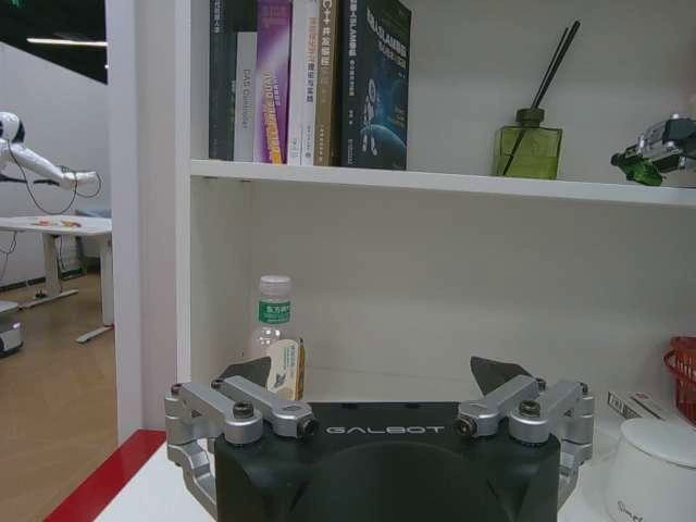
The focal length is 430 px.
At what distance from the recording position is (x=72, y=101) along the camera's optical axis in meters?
4.378

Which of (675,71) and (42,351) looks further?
(42,351)

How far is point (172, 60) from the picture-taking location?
1.801 ft

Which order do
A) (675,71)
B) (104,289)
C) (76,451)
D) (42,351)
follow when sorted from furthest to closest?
(104,289), (42,351), (76,451), (675,71)

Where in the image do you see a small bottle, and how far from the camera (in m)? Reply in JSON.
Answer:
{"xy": [274, 332], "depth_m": 0.528}

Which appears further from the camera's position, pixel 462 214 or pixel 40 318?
pixel 40 318

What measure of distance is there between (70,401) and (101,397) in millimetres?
131

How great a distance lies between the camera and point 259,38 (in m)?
0.515

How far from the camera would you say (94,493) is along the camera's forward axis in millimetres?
633

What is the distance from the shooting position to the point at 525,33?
0.637 metres

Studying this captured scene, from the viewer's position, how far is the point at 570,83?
64.5cm

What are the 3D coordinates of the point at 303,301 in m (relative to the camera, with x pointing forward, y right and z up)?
(0.737, -0.078, -0.058)

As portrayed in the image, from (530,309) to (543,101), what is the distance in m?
0.327

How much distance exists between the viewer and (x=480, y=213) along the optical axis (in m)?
0.687

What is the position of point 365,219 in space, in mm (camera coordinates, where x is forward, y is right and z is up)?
(705, 27, 80)

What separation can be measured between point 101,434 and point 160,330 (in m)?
1.342

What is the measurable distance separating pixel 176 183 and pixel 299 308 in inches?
12.69

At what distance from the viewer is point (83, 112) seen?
4511 millimetres
